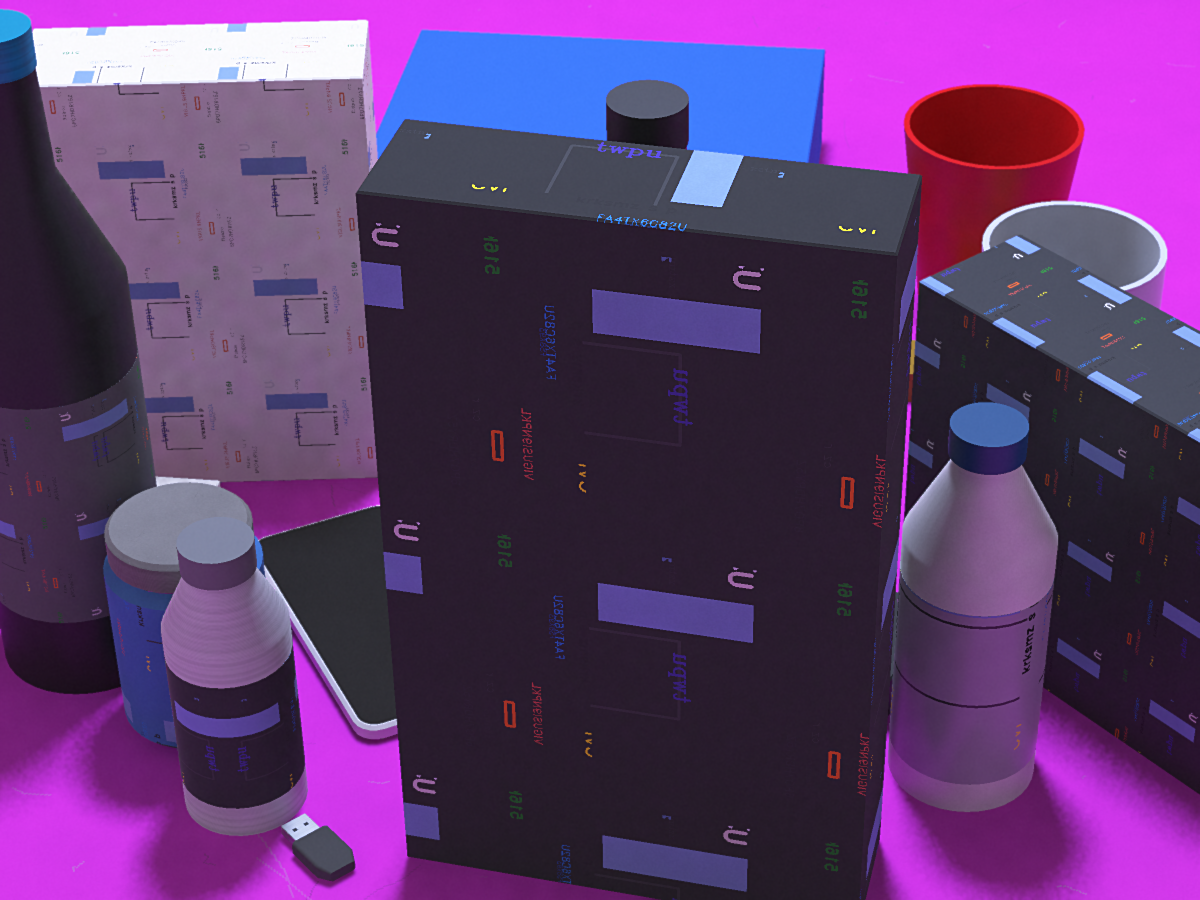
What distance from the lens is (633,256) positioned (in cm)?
86.9

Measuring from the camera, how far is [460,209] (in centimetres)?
87.6

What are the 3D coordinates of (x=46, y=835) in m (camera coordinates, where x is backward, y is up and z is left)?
(-1.073, -0.157, 0.226)

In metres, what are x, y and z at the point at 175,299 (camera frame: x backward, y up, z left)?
(-1.212, 0.069, 0.195)

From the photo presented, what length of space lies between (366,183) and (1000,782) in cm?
37.8

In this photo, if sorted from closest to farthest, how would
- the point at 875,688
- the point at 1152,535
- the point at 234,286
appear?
the point at 875,688, the point at 1152,535, the point at 234,286

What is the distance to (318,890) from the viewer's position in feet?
3.429

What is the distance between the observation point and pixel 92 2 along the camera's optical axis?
67.38 inches

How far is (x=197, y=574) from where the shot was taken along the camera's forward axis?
1.008m

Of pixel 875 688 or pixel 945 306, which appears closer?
pixel 875 688

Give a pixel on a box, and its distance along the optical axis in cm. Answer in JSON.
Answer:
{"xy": [639, 505], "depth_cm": 92.8}

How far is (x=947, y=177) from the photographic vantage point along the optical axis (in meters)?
1.306

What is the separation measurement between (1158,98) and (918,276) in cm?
29.5

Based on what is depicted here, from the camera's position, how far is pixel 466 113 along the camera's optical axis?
4.746 feet

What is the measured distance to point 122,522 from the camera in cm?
107.9

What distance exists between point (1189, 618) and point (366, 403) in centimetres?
41.0

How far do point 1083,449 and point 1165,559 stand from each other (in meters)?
0.055

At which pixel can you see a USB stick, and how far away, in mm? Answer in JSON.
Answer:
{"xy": [319, 848], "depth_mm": 1054}
